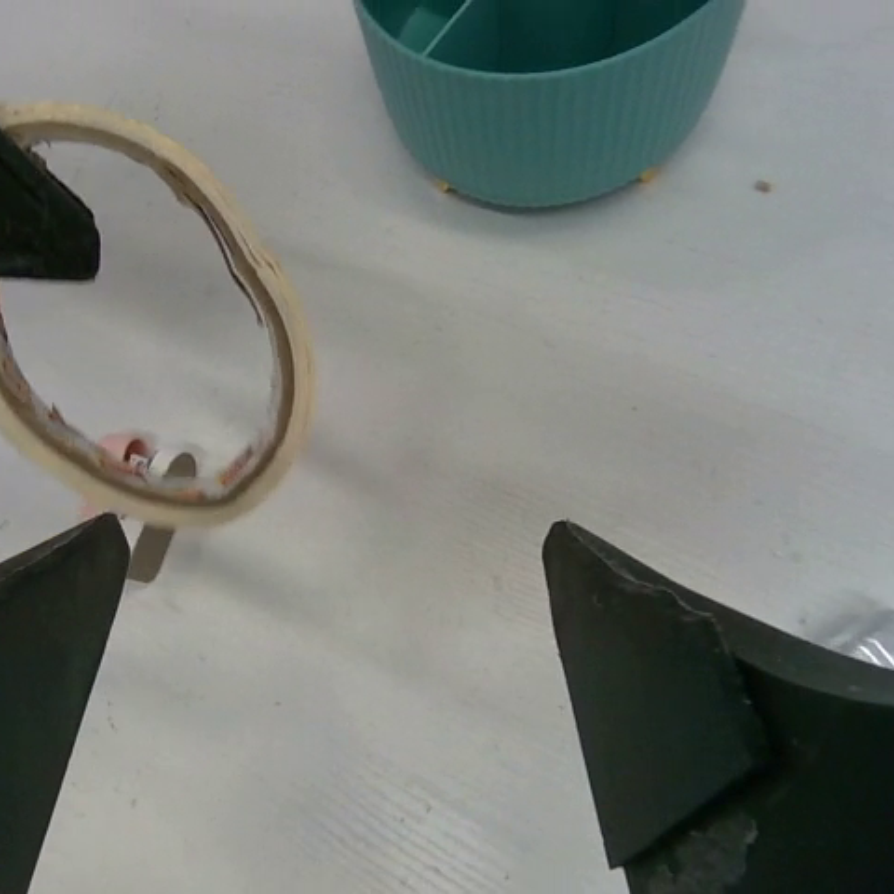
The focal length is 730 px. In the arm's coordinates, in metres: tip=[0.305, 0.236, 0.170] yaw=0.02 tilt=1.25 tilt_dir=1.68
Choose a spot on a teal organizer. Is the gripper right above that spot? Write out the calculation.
Teal organizer: at (535, 103)
Where the gripper would land: (442, 628)
Gap right in the image ≈ 0.050 m
Gap up in the image ≈ 0.164 m
Image right, in the arm's axes = (cos(yaw), sin(yaw)) = (cos(0.02), sin(0.02)) = (1.000, 0.020)
Image up, in the arm's axes = (-sin(yaw), cos(yaw)) = (-0.020, 1.000)
Move = gap right · image right + gap up · image up = 0.050 · (1.000, 0.020) + 0.164 · (-0.020, 1.000) = (0.047, 0.165) m
Goal = tip + move = (0.305, 0.236) + (0.047, 0.165) = (0.352, 0.401) m
Length of the move = √(0.047² + 0.165²) = 0.172 m
Lined up (within 0.02 m)? 0.172 ≥ 0.02, so no
